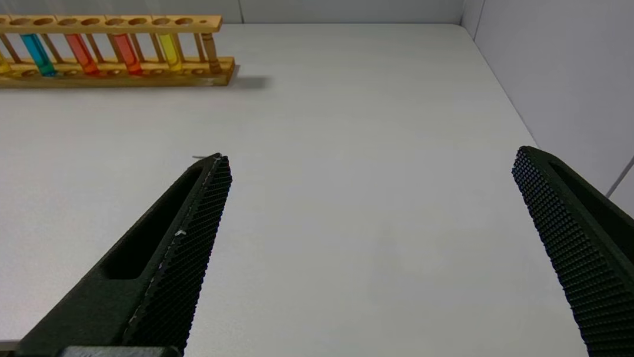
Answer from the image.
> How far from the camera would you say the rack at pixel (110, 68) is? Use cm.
57.4cm
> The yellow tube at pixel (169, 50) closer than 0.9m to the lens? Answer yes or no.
yes
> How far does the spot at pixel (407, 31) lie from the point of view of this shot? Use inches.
30.1in
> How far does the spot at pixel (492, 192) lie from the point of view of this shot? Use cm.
40.9cm
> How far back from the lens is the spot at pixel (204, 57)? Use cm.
58.2cm
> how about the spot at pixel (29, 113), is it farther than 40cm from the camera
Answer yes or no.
yes
